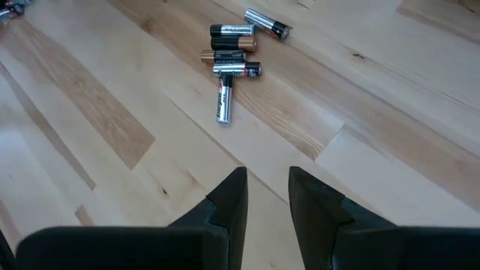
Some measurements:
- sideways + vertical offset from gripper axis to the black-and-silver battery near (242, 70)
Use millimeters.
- It's 12 mm left and 34 mm up.
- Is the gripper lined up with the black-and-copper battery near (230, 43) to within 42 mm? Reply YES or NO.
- NO.
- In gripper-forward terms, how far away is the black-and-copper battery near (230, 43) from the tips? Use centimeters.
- The black-and-copper battery near (230, 43) is 17.4 cm ahead.
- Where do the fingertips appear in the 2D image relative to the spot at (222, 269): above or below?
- The fingertips appear above the spot at (222, 269) in the 2D image.
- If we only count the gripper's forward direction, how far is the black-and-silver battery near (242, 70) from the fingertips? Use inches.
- 6.1 in more.
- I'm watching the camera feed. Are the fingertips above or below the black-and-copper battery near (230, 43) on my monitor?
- The fingertips appear below the black-and-copper battery near (230, 43) in the shot.
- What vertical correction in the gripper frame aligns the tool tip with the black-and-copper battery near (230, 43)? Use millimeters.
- Shift 59 mm up.
